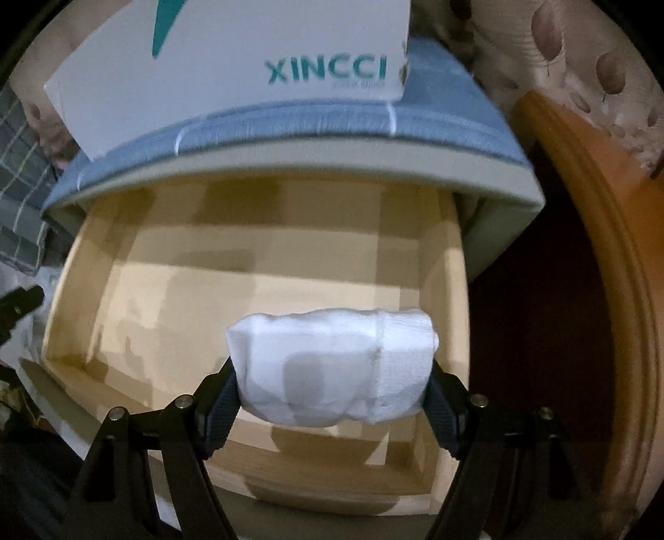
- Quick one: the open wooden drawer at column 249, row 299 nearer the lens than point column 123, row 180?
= no
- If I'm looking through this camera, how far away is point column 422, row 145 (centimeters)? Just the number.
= 11.6
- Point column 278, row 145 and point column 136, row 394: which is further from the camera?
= point column 136, row 394
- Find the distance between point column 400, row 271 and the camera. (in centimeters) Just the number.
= 24.0
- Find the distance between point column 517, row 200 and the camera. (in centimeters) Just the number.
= 10.9
